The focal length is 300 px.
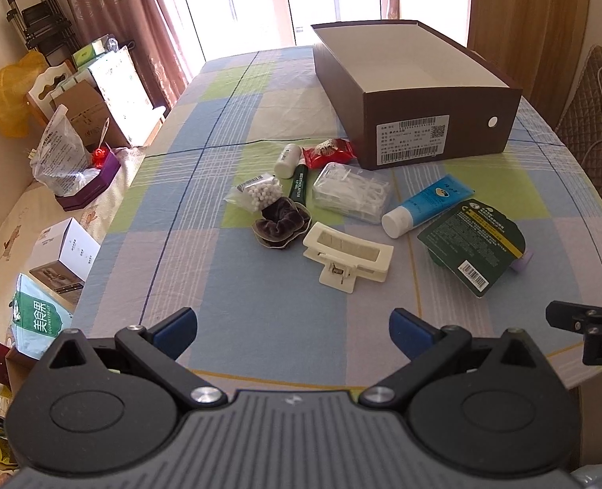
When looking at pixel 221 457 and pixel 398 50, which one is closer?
pixel 221 457

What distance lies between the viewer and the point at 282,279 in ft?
0.98

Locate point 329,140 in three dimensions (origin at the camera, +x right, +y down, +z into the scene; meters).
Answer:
(0.039, -0.140, 0.379)

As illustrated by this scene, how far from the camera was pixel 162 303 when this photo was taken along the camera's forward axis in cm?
29.9

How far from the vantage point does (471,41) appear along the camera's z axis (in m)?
0.60

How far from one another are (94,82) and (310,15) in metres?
1.32

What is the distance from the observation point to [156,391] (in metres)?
0.06

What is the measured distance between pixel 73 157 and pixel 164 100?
75.4 cm

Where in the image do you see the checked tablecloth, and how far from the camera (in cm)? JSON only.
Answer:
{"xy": [259, 303], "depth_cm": 28.7}

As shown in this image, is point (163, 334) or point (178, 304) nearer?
point (163, 334)

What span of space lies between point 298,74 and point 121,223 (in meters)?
0.47

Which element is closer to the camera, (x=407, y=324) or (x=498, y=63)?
(x=407, y=324)

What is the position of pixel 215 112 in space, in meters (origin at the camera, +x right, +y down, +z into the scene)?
(-0.166, -0.259, 0.520)

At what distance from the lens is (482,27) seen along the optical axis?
1.815 ft

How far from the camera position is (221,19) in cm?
145.4

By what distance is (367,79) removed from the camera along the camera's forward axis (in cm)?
52.4

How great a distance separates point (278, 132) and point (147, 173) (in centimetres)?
23.2

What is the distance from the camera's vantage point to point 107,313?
296mm
